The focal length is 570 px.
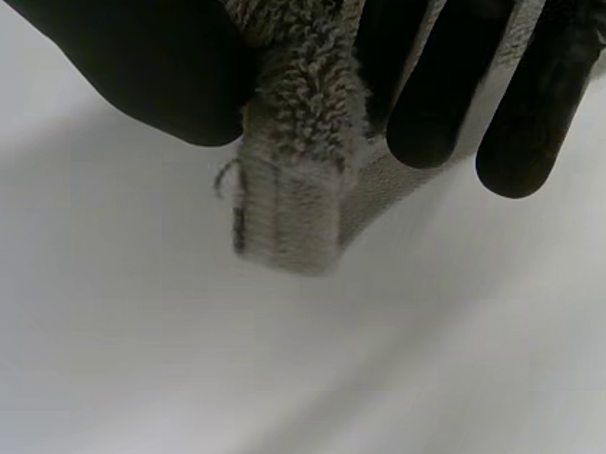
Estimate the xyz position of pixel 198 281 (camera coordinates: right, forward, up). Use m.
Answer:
(-0.034, 0.191, -0.018)

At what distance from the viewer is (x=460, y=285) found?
203 mm

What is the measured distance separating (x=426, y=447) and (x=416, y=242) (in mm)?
71

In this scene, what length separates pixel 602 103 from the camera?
22.1 cm

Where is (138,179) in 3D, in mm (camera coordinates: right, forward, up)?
(-55, 191, 16)

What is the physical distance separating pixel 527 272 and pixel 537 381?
0.040 metres

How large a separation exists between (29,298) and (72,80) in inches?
2.79

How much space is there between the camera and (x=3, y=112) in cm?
18.3

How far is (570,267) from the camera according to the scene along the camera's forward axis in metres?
0.212

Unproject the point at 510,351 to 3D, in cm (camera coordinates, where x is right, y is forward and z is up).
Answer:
(7.6, 20.6, -4.5)

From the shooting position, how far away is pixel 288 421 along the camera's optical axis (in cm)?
19.3

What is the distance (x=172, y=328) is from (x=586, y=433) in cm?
15.6

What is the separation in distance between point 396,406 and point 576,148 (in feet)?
0.401

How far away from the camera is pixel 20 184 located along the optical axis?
0.600ft

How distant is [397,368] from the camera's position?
0.198 metres

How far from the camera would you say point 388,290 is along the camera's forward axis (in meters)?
0.198

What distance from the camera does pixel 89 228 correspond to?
0.613ft
